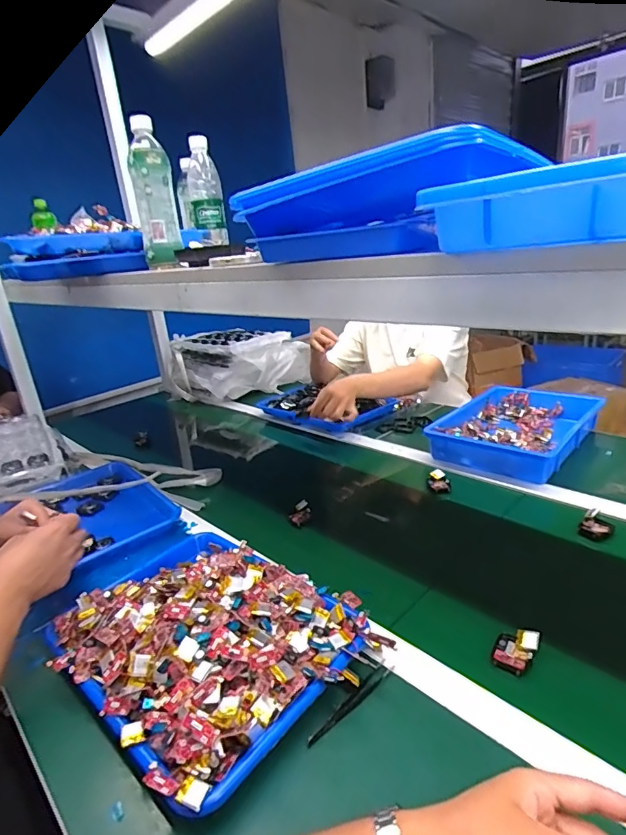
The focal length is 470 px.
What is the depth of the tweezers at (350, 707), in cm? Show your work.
Opposite edges: (385, 666), (309, 748)
Physical size across the line of sight ≈ 11.2 cm
Size in pixels = √((385 - 309)² + (748 - 666)²) = 112 px
Depth = focal length × physical size / size in pixels = 470 × 11.2 / 112 = 47.0 cm
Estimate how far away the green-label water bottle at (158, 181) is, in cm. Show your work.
Opposite edges: (139, 114), (169, 268)
Physical size across the line of sight ≈ 25.2 cm
Size in pixels = √((169 - 139)² + (268 - 114)²) = 157 px
Depth = focal length × physical size / size in pixels = 470 × 25.2 / 157 = 75.4 cm
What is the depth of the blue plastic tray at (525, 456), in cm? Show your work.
Opposite edges: (426, 426), (580, 444)
Physical size across the line of sight ≈ 32.8 cm
Size in pixels = √((580 - 426)² + (444 - 426)²) = 155 px
Depth = focal length × physical size / size in pixels = 470 × 32.8 / 155 = 99.5 cm
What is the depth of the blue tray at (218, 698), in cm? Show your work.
Opposite edges: (144, 786), (334, 596)
Physical size across the line of sight ≈ 30.8 cm
Size in pixels = √((334 - 144)² + (786 - 596)²) = 269 px
Depth = focal length × physical size / size in pixels = 470 × 30.8 / 269 = 53.8 cm
